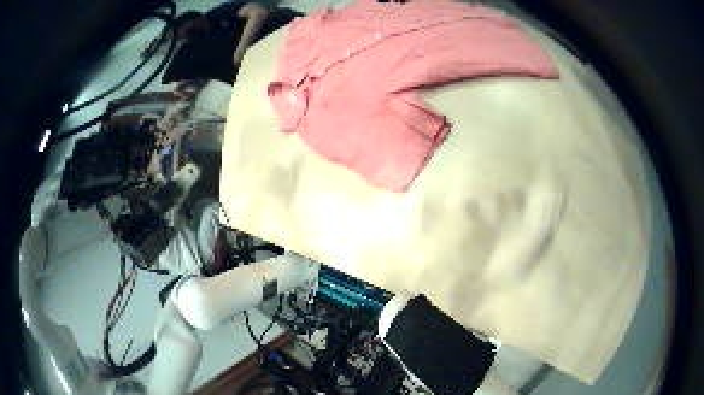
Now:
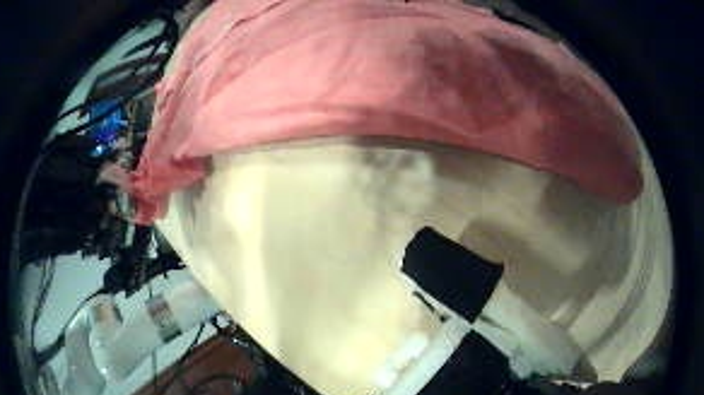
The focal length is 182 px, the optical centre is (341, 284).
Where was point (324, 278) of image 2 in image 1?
[426, 199]
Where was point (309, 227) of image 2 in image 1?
[417, 177]
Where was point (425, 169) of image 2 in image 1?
[458, 152]
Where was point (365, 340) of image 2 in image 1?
[449, 226]
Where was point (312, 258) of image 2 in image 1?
[419, 191]
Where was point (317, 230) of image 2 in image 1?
[421, 178]
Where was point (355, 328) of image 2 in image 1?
[443, 221]
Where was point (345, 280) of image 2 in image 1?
[436, 196]
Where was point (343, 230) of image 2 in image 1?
[433, 175]
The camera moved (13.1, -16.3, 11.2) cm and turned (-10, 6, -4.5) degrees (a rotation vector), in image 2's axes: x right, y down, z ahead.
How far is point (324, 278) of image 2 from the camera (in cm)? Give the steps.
In image 1: (426, 199)
Lens distortion: too large to triangulate
Depth ≈ 12.9 cm
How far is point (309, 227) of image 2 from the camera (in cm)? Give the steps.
In image 1: (417, 177)
Lens distortion: too large to triangulate
Depth ≈ 11.7 cm
